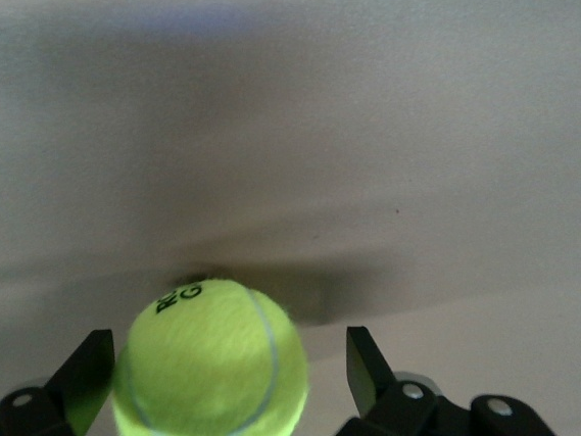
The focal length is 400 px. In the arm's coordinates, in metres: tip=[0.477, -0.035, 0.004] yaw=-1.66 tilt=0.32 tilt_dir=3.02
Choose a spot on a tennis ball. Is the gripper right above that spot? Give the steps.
Tennis ball: at (211, 361)
Where the gripper would land: (231, 322)
Offset right in the image: about -0.003 m
Offset up in the image: about 0.025 m, after correcting for the viewing angle (in raw pixels, the point is below the landing spot)
Image right, in the arm's axes = (cos(yaw), sin(yaw)) = (cos(-1.66), sin(-1.66)) = (-0.089, -0.996)
Image up, in the arm's axes = (-sin(yaw), cos(yaw)) = (0.996, -0.089)
Move = offset right * image right + offset up * image up = -0.003 * (-0.089, -0.996) + 0.025 * (0.996, -0.089) = (0.025, 0.001) m
Target = tip + move = (0.477, -0.035) + (0.025, 0.001) = (0.502, -0.034) m
Distance to move = sqrt(0.025^2 + 0.001^2) = 0.025 m
Lined up (within 0.02 m)? 0.025 >= 0.02, so no
